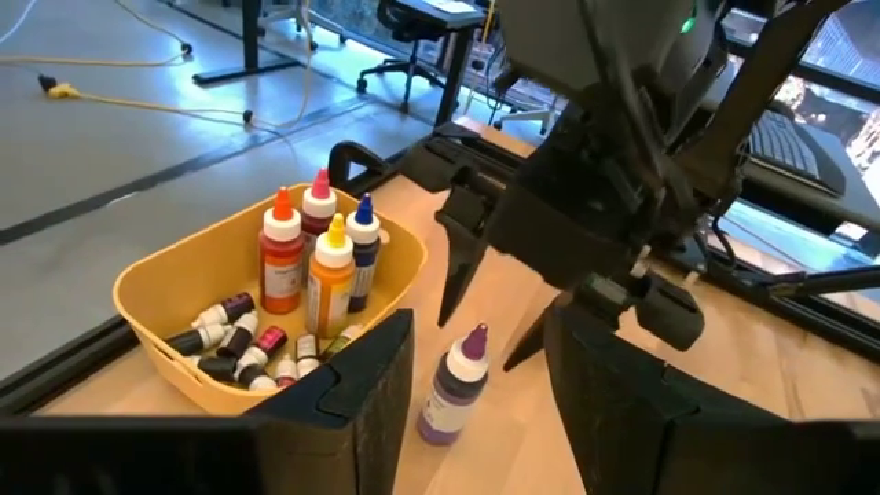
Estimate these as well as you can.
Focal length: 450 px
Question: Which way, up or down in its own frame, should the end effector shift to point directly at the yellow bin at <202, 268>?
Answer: To aim directly at the yellow bin at <202, 268>, the end effector must shift, in its own frame, down.

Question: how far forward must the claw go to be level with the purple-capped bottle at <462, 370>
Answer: Estimated 146 mm.

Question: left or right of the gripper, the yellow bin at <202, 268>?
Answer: Left for the yellow bin at <202, 268>.

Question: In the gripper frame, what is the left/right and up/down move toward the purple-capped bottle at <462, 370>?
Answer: Move the gripper 1 mm to the right and 114 mm down.

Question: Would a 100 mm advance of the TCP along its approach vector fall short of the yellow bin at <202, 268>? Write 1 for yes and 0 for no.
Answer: 1

